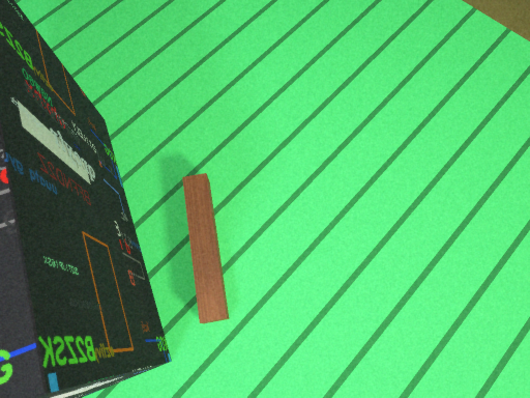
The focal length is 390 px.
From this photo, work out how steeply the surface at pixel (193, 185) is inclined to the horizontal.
Around 0°.
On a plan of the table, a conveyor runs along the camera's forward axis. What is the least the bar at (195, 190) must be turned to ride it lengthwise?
Around 9°.
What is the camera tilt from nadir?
Around 20°.
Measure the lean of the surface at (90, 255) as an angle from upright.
Around 0°.
